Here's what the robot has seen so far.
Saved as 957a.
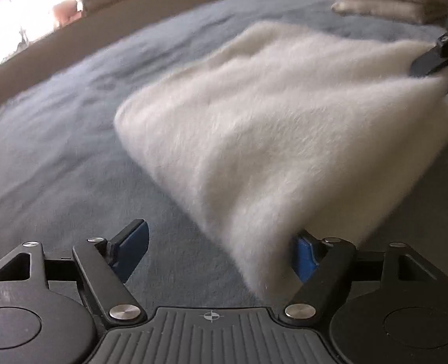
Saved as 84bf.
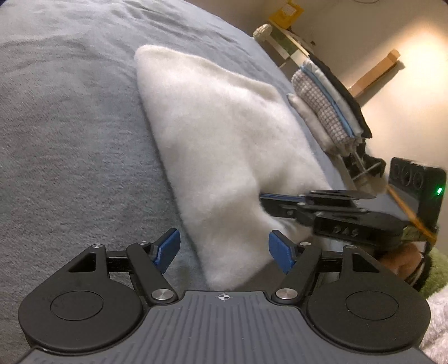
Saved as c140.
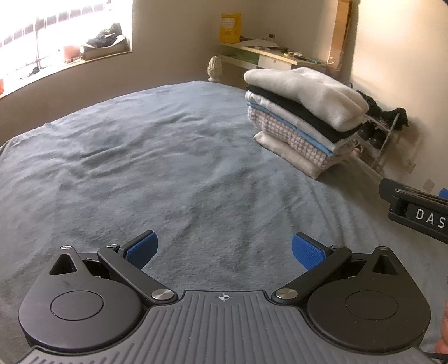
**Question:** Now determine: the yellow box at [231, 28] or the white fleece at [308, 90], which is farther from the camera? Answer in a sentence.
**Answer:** Given the yellow box at [231, 28] and the white fleece at [308, 90], the farther one from the lens is the yellow box.

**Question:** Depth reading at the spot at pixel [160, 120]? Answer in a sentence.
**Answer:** Relative to the camera, the spot at pixel [160, 120] sits at a depth of 0.691 meters.

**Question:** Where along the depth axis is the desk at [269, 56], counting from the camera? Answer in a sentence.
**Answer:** From where the picture was taken, the desk at [269, 56] is about 1.248 meters away.

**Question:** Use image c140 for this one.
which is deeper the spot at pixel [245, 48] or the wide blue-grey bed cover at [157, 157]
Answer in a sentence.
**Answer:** Between the spot at pixel [245, 48] and the wide blue-grey bed cover at [157, 157], the object deeper in the scene is the spot at pixel [245, 48].

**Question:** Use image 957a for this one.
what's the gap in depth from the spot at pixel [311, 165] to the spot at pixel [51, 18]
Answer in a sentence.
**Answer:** Seen from the camera, the spot at pixel [51, 18] lies further off than the spot at pixel [311, 165] by about 1.429 meters.

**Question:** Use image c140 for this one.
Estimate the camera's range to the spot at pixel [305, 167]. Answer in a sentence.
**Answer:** The spot at pixel [305, 167] sits 0.539 meters from the camera.

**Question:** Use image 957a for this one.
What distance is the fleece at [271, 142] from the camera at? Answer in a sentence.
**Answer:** The fleece at [271, 142] is at a depth of 0.159 meters.

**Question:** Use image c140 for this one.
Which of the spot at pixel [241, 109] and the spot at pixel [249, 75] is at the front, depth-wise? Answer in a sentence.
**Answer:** Between the spot at pixel [241, 109] and the spot at pixel [249, 75], the one more in the foreground is the spot at pixel [249, 75].

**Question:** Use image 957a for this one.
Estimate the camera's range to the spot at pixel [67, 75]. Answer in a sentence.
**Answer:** The distance from the camera to the spot at pixel [67, 75] is 0.800 meters.

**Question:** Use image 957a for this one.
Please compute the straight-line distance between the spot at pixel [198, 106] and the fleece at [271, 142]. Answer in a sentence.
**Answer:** The 3D distance between the spot at pixel [198, 106] and the fleece at [271, 142] comes to 0.091 meters.

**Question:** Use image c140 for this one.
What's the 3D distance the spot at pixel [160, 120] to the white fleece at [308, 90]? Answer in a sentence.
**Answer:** The distance separating the spot at pixel [160, 120] and the white fleece at [308, 90] is roughly 0.497 meters.

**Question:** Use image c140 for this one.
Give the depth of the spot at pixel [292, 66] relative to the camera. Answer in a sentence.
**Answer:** The spot at pixel [292, 66] lies at roughly 1.158 meters from the camera.

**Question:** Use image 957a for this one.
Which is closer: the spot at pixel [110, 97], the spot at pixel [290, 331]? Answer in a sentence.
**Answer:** In the depth comparison of the spot at pixel [110, 97] and the spot at pixel [290, 331], the closer one is the spot at pixel [290, 331].

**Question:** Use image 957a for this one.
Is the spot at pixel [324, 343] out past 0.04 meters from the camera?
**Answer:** Yes.

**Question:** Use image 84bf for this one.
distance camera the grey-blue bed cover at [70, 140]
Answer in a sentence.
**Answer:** The grey-blue bed cover at [70, 140] appears at a camera distance of 0.144 meters.

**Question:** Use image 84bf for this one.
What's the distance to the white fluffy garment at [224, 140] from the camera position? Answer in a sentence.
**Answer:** Relative to the camera, the white fluffy garment at [224, 140] sits at a depth of 0.203 meters.

